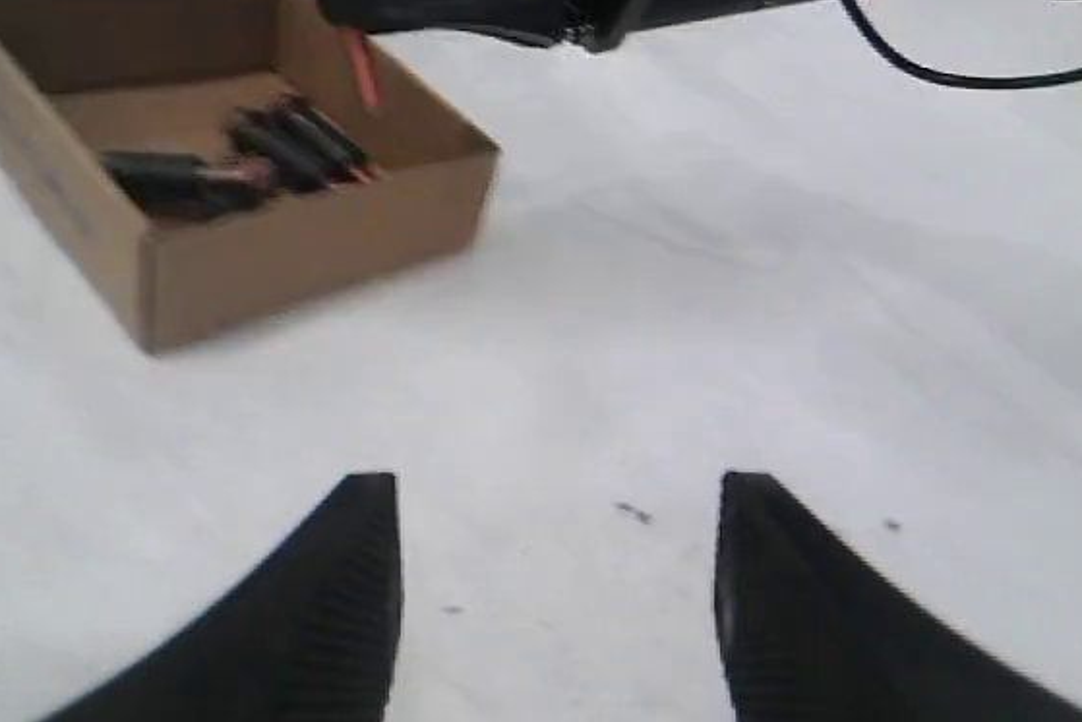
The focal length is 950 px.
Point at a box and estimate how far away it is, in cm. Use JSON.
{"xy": [68, 72], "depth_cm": 41.9}
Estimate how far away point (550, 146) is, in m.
0.54
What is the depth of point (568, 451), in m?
0.35
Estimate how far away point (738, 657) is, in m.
0.11
